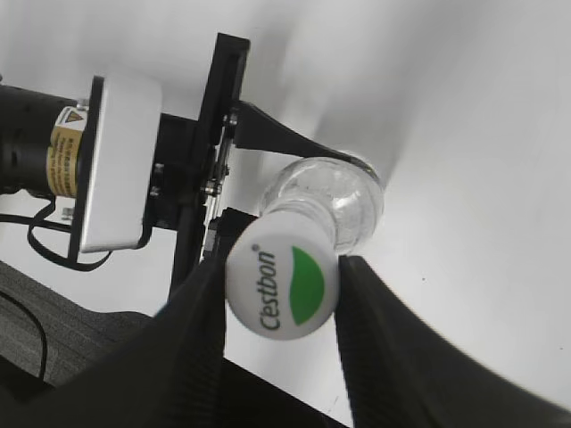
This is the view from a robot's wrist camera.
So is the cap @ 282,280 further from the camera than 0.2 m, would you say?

no

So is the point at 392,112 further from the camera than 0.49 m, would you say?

no

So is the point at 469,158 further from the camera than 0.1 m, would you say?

yes

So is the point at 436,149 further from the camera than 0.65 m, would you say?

no

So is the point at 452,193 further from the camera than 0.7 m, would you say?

no

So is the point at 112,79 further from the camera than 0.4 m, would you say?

no

